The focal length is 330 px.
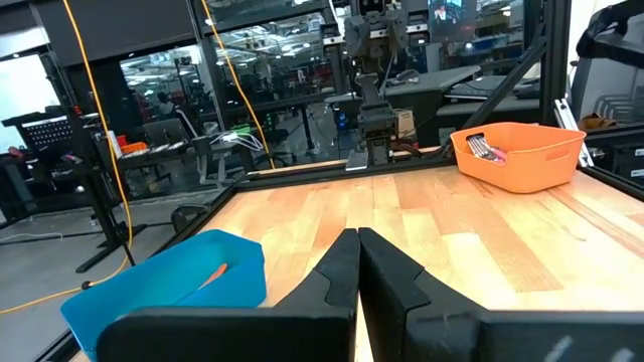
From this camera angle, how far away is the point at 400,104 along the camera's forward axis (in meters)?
1.076

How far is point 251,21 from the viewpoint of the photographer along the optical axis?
3.509 m

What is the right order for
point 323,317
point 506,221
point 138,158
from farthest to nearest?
point 138,158, point 506,221, point 323,317

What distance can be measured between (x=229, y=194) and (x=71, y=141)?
1980mm

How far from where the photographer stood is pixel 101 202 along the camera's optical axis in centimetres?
262.4

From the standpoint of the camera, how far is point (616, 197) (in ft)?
1.551

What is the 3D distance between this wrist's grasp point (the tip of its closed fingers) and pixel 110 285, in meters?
0.366

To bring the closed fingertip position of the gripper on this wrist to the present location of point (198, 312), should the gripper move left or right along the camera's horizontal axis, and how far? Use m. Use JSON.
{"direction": "left", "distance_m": 0.024}

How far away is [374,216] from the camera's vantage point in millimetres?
556

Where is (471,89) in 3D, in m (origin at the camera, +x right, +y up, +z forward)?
(0.486, 0.314, 1.077)

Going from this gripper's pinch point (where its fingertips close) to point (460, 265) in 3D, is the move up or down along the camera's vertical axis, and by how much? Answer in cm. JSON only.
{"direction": "down", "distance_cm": 7.9}

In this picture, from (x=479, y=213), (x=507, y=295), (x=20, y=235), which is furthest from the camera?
(x=20, y=235)

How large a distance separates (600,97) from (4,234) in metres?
5.386

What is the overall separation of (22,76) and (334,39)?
14.250ft

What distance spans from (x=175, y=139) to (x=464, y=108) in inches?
79.94

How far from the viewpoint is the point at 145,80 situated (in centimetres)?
358.9

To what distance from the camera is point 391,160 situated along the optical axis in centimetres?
76.3

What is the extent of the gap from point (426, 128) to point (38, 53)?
13.390 ft

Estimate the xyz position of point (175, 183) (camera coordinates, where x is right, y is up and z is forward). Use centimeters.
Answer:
(-174.7, 1.0, 379.1)

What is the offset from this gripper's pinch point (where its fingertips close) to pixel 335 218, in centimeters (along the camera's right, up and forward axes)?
(0.8, -4.1, 46.5)

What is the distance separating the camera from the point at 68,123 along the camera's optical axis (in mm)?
2068

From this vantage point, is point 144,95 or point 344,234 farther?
point 144,95

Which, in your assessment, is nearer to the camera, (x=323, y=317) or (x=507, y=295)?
(x=323, y=317)

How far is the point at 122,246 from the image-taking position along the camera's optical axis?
9.345ft

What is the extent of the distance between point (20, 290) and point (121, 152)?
129.9cm

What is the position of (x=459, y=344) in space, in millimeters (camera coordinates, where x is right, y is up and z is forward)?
(17, -20, 41)

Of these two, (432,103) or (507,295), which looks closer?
(507,295)
